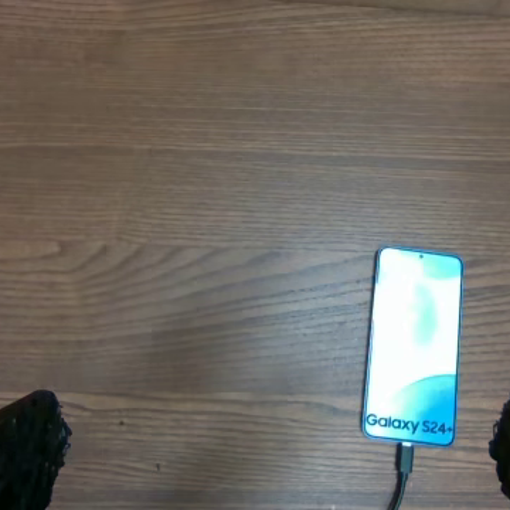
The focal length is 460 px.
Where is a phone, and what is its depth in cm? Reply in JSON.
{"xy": [418, 289], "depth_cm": 39.3}
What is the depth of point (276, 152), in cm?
42.1
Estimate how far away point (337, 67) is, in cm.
44.5
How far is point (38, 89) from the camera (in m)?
0.420
